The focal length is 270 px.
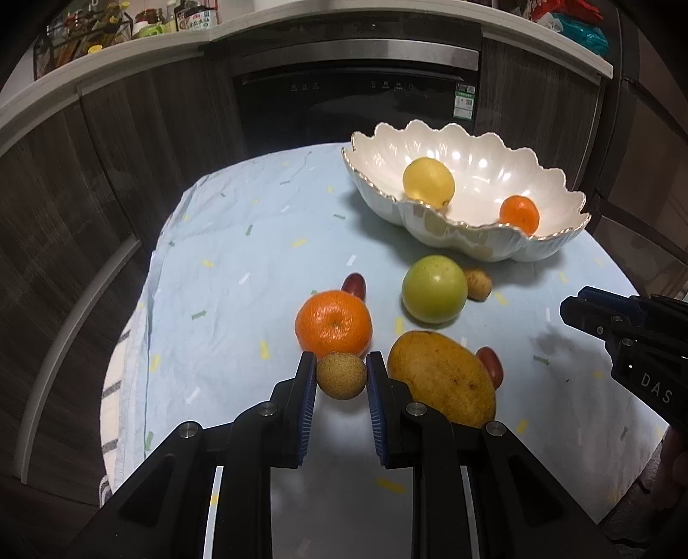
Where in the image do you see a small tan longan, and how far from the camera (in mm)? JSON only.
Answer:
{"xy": [342, 377], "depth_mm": 104}

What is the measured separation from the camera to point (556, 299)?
0.602 feet

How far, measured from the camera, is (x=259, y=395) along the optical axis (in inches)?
5.98

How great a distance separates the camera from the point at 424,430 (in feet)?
0.213

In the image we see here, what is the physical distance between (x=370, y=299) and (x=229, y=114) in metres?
0.672

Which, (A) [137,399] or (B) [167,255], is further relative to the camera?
(B) [167,255]

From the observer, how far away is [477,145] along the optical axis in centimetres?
30.9

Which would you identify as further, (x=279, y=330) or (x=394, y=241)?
(x=394, y=241)

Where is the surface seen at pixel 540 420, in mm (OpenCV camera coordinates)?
(134, 85, 123)

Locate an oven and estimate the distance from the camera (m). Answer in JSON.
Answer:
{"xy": [353, 103], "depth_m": 0.485}

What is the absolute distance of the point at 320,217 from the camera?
27.4 cm

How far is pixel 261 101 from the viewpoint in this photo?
0.514 m

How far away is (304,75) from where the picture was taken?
0.446 metres

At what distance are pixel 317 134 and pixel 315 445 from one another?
0.648 metres

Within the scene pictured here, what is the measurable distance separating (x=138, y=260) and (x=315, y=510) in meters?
0.542

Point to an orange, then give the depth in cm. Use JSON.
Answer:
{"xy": [333, 324], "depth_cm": 14.7}

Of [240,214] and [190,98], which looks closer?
[240,214]

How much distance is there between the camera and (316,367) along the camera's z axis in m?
0.110

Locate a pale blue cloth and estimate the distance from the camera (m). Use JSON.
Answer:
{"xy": [241, 267], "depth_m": 0.228}

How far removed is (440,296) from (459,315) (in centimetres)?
3.9

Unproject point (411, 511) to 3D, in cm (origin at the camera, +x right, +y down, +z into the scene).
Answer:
(3.8, 11.7, 10.2)
